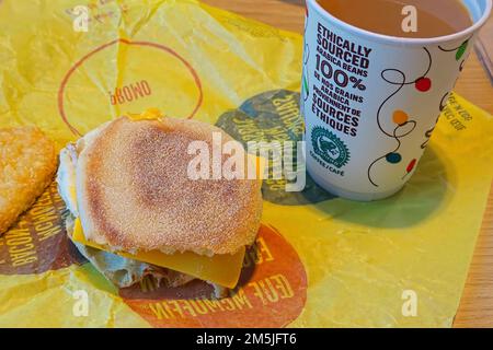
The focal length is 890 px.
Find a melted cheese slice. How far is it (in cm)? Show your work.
Location: (182, 261)
Edges: (72, 237), (239, 272)
Size in the image = √((239 − 72)² + (272 − 237)²) = 171 px
Real size ≈ 8.4 cm
Distance from the camera = focal length × real size / size in the image = 890 × 8.4 / 171 = 43.7 cm
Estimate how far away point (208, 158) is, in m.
0.458
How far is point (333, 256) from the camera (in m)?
0.467
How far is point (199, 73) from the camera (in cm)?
56.7
